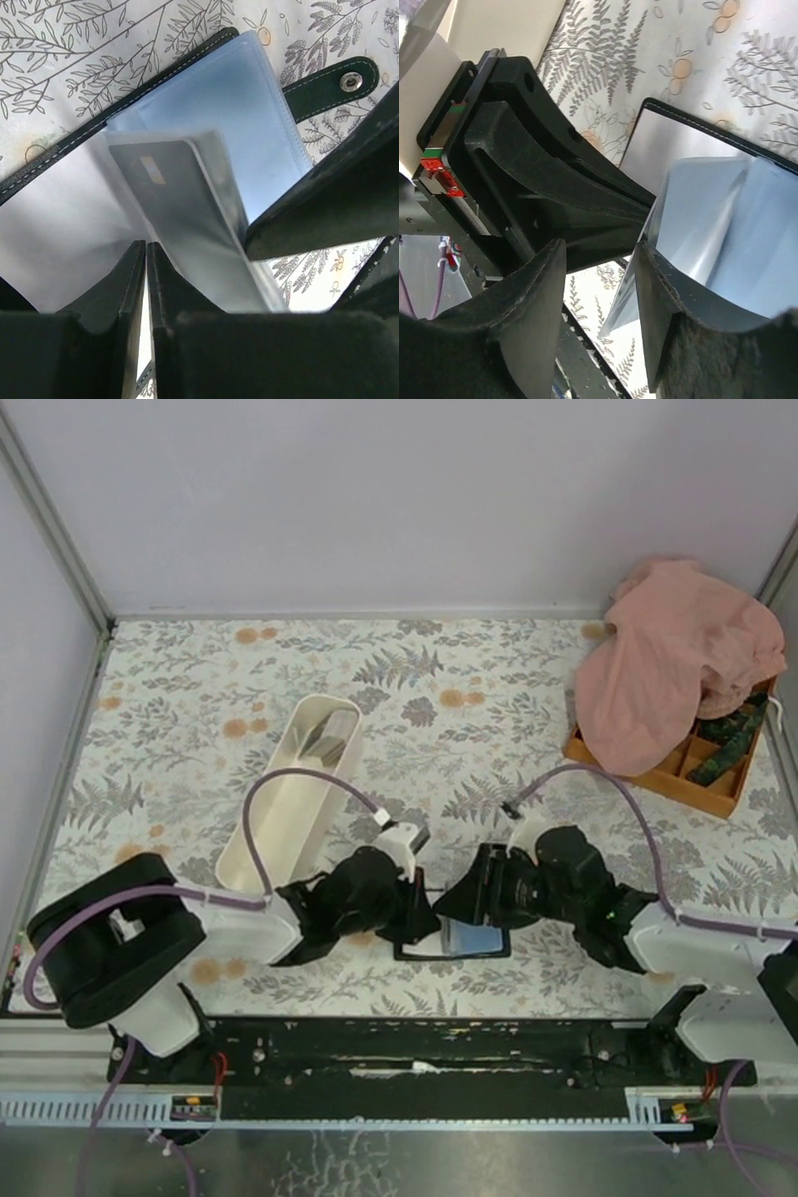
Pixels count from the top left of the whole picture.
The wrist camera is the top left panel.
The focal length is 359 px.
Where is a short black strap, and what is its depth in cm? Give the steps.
Location: (329, 82)
Edge pixels: (325, 67), (340, 105)
Apparent size = sqrt((340 - 325)^2 + (105 - 67)^2) = 41 px
Physical size: about 2.4 cm
Distance from the camera = focal length * physical size / apparent size = 359 * 2.4 / 41 = 21.0 cm
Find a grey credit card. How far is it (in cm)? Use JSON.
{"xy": [166, 179], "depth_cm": 11.9}
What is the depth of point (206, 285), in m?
0.152
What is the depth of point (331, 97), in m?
0.199
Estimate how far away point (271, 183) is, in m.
0.167
